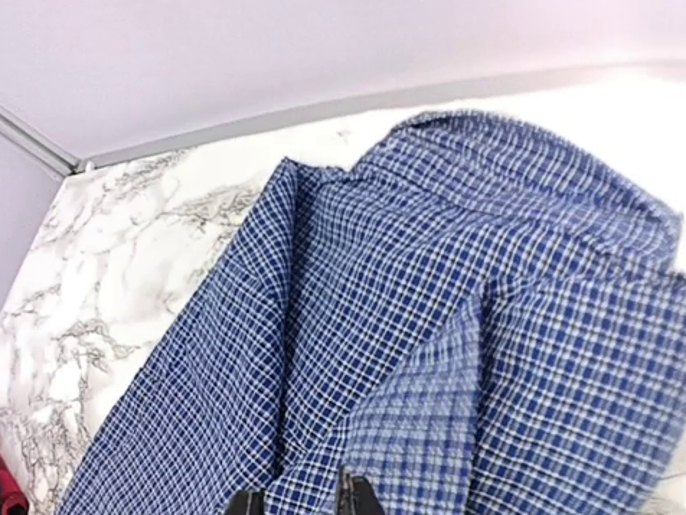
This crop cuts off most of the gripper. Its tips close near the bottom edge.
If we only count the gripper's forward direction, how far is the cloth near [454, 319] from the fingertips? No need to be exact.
106 millimeters

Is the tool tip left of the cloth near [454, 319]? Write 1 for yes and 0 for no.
1

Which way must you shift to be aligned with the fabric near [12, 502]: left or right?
left

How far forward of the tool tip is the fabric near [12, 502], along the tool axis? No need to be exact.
160 millimeters

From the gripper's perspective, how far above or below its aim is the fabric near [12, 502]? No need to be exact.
down: 252 millimeters

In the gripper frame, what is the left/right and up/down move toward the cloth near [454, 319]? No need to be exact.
right: 73 millimeters; down: 23 millimeters

